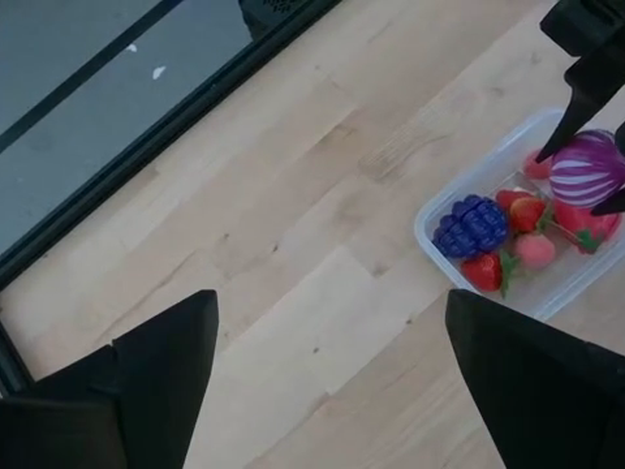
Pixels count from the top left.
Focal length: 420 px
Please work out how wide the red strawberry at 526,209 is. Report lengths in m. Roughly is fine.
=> Around 0.02 m, I'd say.
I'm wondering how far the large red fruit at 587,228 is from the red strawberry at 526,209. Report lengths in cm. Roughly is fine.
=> I get 5 cm.
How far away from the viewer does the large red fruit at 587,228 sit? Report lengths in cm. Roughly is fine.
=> Roughly 32 cm.
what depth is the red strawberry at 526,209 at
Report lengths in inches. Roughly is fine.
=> The red strawberry at 526,209 sits about 13 in away.
